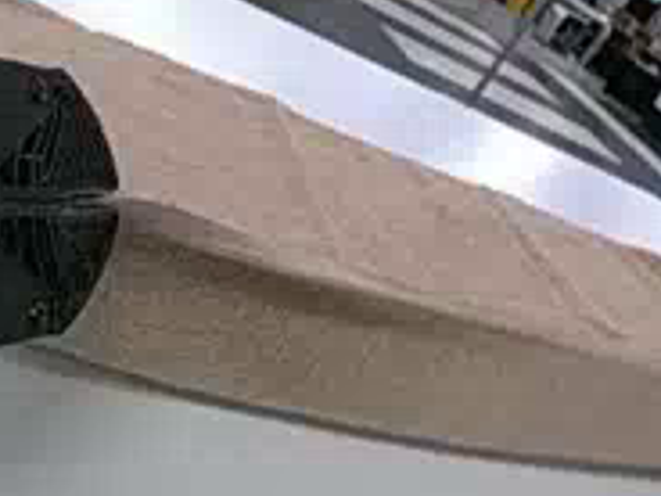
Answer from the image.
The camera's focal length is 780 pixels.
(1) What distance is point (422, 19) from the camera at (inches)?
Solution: 239 inches
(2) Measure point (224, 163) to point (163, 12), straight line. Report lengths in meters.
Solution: 0.19 meters
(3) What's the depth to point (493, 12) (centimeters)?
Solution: 789 centimeters
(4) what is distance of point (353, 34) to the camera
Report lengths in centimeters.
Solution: 454 centimeters
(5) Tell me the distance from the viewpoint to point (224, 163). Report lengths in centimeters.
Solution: 40 centimeters
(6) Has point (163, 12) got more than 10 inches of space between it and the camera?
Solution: Yes
